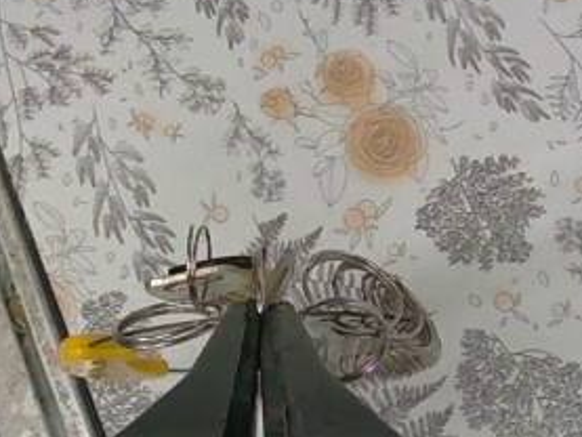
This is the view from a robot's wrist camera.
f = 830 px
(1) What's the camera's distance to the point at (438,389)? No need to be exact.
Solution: 38 centimeters
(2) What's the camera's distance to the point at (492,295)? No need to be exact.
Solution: 40 centimeters
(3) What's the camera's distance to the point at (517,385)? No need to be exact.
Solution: 38 centimeters
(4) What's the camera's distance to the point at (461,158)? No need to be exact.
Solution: 42 centimeters
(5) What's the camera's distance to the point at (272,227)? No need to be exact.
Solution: 41 centimeters
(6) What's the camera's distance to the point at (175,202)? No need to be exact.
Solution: 41 centimeters
